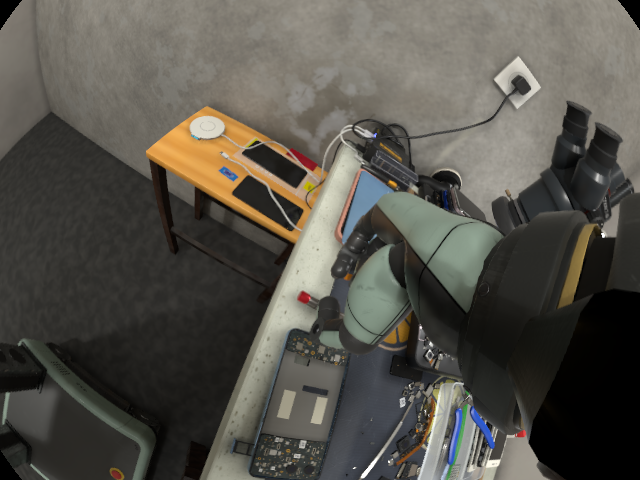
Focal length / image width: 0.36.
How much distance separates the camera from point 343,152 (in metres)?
0.40

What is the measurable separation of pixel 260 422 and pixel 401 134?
1.850 ft

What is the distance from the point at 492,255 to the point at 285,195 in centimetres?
47.7

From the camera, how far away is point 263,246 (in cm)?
105.4

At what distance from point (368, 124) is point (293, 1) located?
1.079 feet

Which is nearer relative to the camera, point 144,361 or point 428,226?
point 428,226

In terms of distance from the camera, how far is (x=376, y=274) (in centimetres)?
8.9

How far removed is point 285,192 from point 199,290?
61.7 centimetres

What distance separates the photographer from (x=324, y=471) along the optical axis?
154 millimetres

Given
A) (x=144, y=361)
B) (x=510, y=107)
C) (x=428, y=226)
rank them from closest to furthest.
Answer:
(x=428, y=226), (x=510, y=107), (x=144, y=361)

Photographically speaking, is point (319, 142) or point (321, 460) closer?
point (321, 460)

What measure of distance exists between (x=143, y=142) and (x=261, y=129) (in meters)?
0.61

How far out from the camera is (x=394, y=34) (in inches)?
11.64

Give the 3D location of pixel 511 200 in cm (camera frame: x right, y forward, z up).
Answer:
(23.4, 21.1, 4.8)

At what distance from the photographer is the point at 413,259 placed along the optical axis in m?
0.07

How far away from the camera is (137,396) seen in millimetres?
526

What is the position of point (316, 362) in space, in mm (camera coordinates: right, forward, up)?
(-4, 213, -125)

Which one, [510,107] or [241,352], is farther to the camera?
[241,352]

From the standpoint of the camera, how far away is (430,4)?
0.22 metres

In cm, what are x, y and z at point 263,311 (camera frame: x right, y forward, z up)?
(-24.0, 92.8, -30.3)

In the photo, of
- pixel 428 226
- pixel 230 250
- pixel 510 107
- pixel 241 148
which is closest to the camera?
pixel 428 226

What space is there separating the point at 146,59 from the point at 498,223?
3.079 ft

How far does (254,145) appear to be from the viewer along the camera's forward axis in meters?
0.52
